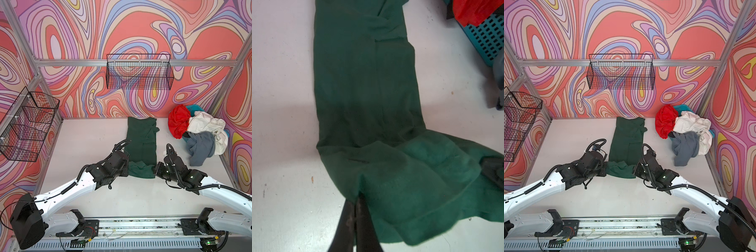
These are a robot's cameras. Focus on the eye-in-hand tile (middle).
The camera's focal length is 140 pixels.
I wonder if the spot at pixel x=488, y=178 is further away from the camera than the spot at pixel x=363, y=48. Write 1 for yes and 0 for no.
0
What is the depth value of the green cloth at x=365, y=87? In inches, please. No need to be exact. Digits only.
11
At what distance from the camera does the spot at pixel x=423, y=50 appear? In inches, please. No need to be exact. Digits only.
15
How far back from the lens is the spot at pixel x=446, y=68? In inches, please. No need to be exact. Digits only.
15
